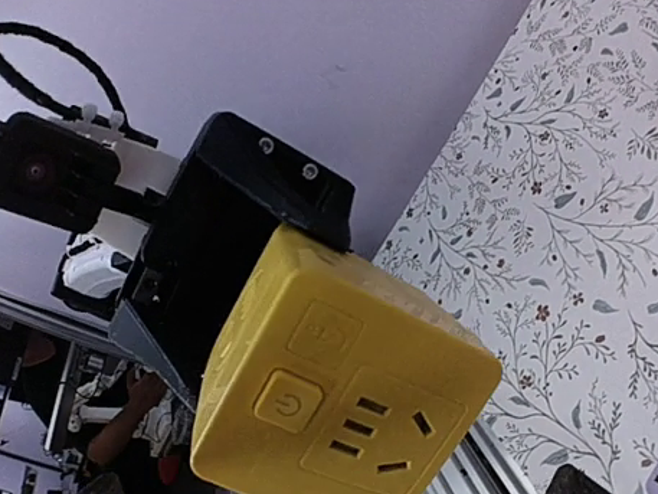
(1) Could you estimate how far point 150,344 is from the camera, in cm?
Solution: Around 16.5 centimetres.
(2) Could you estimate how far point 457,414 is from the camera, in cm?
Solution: Around 11.1 centimetres.
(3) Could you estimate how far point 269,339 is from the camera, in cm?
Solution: Around 10.2 centimetres.
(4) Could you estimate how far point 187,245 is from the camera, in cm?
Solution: Around 19.7 centimetres.
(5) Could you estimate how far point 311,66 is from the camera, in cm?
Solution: Around 71.2 centimetres.
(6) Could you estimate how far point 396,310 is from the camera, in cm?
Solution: Around 10.4 centimetres.
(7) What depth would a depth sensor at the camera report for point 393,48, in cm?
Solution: Around 73.2 centimetres.
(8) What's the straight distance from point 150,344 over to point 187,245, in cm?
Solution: Around 4.8 centimetres.
